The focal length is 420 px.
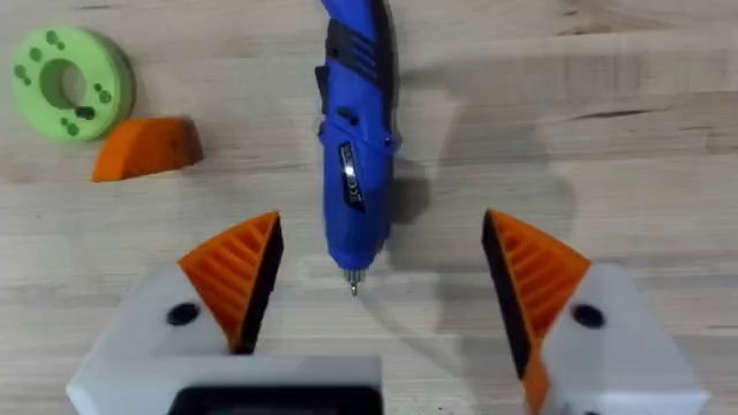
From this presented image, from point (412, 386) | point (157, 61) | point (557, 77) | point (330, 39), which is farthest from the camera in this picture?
point (412, 386)

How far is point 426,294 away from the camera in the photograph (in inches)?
13.84

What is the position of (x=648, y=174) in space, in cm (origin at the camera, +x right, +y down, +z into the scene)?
(20.8, -2.0, 32.0)

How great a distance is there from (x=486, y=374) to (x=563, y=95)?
9.30 inches

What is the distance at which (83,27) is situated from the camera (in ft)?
1.10

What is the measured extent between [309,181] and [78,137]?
182mm

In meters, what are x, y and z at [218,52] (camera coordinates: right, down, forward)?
(-0.121, -0.116, 0.329)

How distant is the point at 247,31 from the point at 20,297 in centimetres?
31.9

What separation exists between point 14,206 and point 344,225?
0.30 metres

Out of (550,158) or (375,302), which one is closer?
(550,158)

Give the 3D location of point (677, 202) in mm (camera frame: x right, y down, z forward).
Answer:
(232, 1, 322)

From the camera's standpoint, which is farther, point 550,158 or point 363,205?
point 550,158

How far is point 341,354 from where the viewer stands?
0.37 m

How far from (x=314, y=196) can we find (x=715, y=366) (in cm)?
35.4

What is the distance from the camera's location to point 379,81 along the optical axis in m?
0.29

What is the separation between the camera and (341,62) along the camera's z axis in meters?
0.29

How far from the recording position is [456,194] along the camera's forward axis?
334 millimetres

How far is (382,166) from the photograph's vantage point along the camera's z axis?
0.990 feet

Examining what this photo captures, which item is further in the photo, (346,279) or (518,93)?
(346,279)

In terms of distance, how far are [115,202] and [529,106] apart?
347mm

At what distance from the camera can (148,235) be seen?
36.2 cm

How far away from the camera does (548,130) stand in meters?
0.32

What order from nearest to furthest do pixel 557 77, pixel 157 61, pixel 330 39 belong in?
1. pixel 330 39
2. pixel 557 77
3. pixel 157 61
